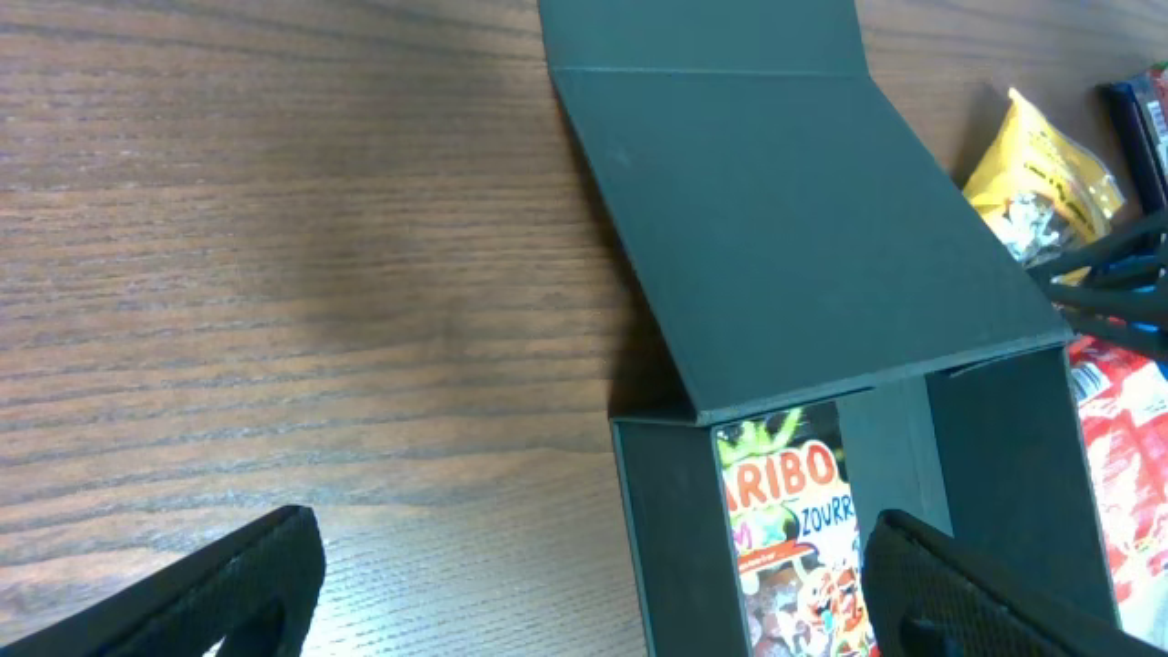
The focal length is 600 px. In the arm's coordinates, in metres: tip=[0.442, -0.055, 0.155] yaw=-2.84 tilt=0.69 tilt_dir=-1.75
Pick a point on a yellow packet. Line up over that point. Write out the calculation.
Yellow packet: at (1044, 194)
Going straight down, the gripper lands at: (446, 461)
Gap right in the picture ≈ 0.339 m
Gap up in the picture ≈ 0.155 m
Picture right, in the arm's axes = (cos(yaw), sin(yaw)) = (cos(-2.84), sin(-2.84)) = (-0.955, -0.297)
Picture up, in the arm's axes = (-sin(yaw), cos(yaw)) = (0.297, -0.955)
Move = gap right · picture right + gap up · picture up = 0.339 · (-0.955, -0.297) + 0.155 · (0.297, -0.955) = (-0.278, -0.249) m
New position = tip + move = (0.442, -0.055) + (-0.278, -0.249) = (0.164, -0.304) m
Length of the move = √((-0.278)² + (-0.249)²) = 0.373 m
Lined up already (within 0.02 m)? 0.373 ≥ 0.02, so no
